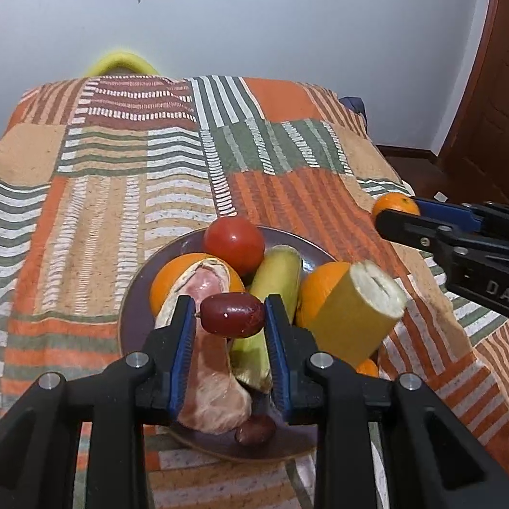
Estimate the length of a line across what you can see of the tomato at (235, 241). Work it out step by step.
Real size ≈ 4.8 cm
Edges: (210, 224), (262, 260)
Size in the image = √((262 - 210)² + (260 - 224)²) = 63 px
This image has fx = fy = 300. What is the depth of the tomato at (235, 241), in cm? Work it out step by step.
Depth = focal length · real size / size in the image = 300 · 4.8 / 63 = 22.9 cm
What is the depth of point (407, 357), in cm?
21.0
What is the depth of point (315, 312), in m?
0.175
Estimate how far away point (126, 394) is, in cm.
6.1
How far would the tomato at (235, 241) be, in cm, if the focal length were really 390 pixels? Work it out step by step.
Depth = focal length · real size / size in the image = 390 · 4.8 / 63 = 29.7 cm
